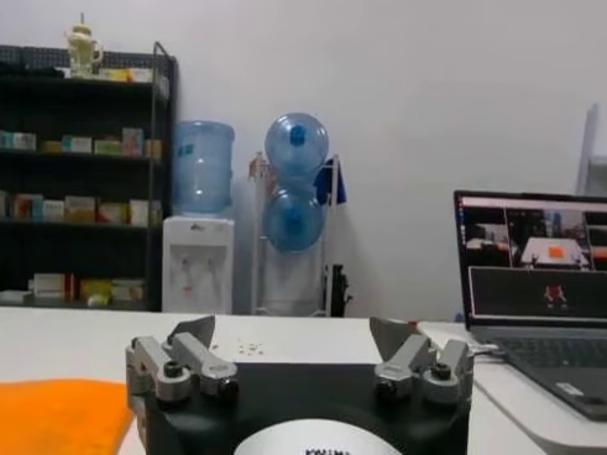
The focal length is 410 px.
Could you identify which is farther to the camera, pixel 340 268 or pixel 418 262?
pixel 418 262

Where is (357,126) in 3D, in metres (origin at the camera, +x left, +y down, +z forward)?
(-0.272, -0.514, 2.093)

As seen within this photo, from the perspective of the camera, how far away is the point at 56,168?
1926mm

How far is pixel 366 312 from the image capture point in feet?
7.190

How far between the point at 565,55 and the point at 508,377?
2.225 m

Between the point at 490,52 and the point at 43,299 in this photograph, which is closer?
the point at 43,299

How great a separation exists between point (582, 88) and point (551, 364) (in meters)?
2.173

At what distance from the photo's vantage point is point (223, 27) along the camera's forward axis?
196.4 cm

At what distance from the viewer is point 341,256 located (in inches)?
84.89

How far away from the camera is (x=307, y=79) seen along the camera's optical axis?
6.689ft

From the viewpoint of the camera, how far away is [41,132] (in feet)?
6.143

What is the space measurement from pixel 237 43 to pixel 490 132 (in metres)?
1.370

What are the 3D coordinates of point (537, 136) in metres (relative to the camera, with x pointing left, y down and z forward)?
(-1.216, -0.475, 2.199)

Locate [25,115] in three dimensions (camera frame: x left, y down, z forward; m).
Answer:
(1.348, -0.542, 1.853)

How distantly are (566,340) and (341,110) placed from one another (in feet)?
5.360

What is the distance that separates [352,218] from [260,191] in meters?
0.580

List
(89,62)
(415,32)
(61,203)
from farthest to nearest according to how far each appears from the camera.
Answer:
(415,32)
(61,203)
(89,62)

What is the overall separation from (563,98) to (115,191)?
7.718 ft

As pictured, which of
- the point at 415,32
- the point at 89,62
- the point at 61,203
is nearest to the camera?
the point at 89,62

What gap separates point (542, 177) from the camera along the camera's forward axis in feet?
7.312

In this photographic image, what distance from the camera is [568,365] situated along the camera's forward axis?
56.4 cm

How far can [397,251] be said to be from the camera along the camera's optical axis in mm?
2184

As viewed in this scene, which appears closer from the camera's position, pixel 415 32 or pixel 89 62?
pixel 89 62
